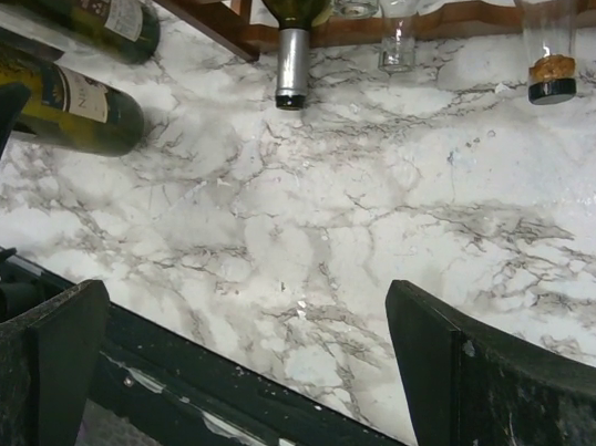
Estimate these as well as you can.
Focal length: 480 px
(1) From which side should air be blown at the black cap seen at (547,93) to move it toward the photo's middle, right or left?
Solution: right
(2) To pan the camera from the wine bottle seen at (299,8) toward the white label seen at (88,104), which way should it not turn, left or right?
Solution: right
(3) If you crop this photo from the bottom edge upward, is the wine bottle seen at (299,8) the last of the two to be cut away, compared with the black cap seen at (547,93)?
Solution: yes
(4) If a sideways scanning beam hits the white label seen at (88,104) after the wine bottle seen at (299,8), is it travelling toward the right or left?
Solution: left
